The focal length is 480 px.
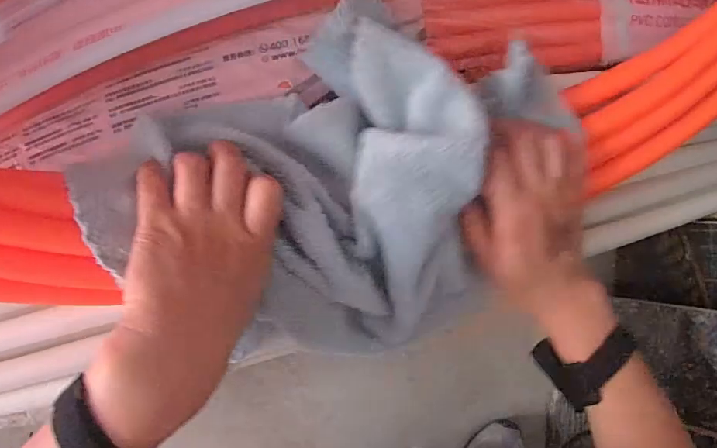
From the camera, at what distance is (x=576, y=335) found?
1.000 ft

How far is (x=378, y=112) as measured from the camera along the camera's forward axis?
28.8 centimetres

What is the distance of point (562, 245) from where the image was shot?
301 mm

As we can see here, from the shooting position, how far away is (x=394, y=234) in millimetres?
272

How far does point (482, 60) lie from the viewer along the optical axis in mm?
339

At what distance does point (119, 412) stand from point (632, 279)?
552mm

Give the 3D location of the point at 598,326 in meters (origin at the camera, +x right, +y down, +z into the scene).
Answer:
(0.169, 0.068, 0.300)

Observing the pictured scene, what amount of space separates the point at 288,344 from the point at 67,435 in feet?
0.567

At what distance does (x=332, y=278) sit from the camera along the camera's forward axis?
0.918 feet

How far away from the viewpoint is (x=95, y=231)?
242 mm

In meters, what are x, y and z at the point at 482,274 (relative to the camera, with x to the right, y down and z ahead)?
(0.085, 0.033, 0.318)

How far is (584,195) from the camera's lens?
0.319 m

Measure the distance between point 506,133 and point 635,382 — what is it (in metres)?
0.191

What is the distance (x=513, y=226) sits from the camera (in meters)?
0.290

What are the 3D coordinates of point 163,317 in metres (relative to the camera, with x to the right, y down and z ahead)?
(-0.091, 0.043, 0.208)
